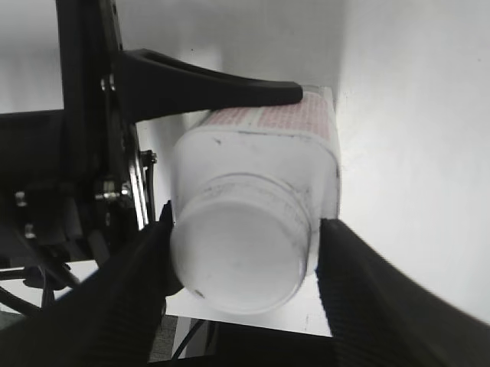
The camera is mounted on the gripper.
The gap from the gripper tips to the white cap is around 2.5 centimetres.
